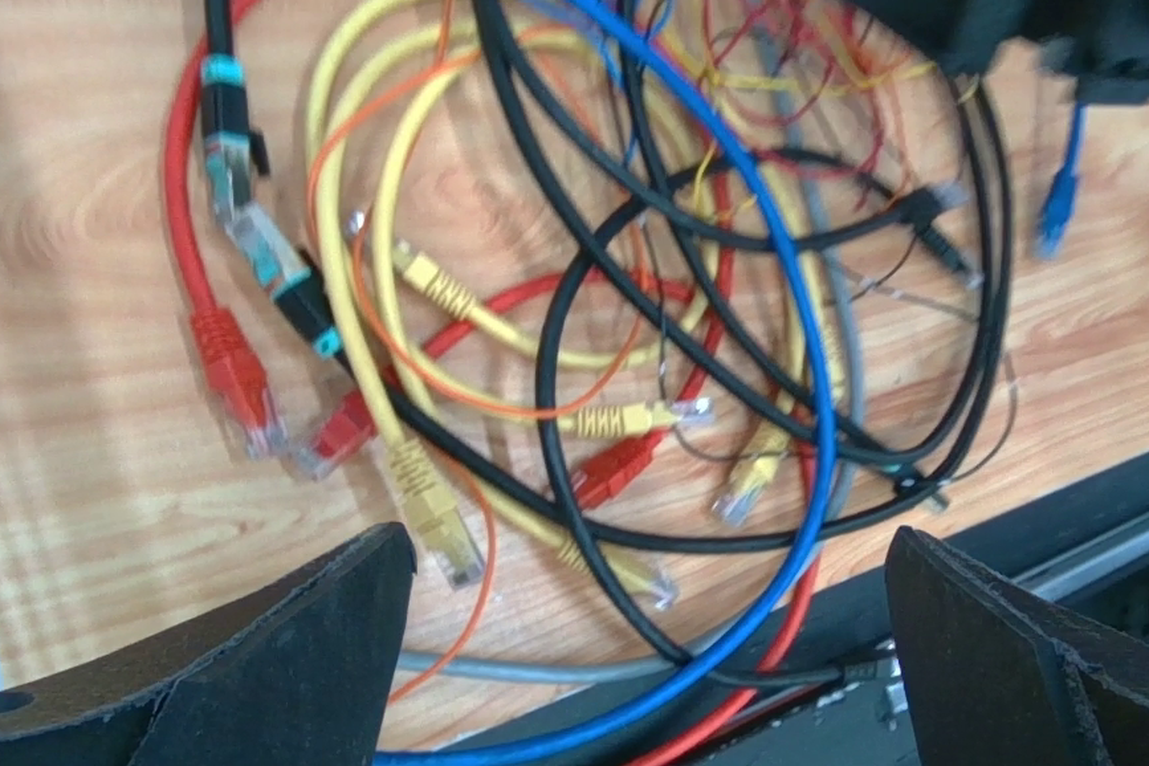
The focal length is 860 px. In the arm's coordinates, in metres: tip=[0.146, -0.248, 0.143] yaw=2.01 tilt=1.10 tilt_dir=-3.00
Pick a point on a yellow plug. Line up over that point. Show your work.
Yellow plug: pixel (424, 494)
Where the gripper would land: (464, 559)
Gap right in the picture ≈ -0.012 m
Gap up in the picture ≈ 0.018 m
Picture right, in the arm's axes = (cos(yaw), sin(yaw)) = (cos(2.01), sin(2.01)) = (-0.425, 0.905)
Picture up, in the arm's axes = (-sin(yaw), cos(yaw)) = (-0.905, -0.425)
Move = gap right * picture right + gap up * picture up = -0.012 * (-0.425, 0.905) + 0.018 * (-0.905, -0.425) = (-0.011, -0.019) m
Goal = tip + move = (0.146, -0.248) + (-0.011, -0.019) = (0.135, -0.267) m
Length of the move = sqrt((-0.011)^2 + (-0.019)^2) = 0.022 m
Already lined up (within 0.02 m)? 0.022 >= 0.02, so no
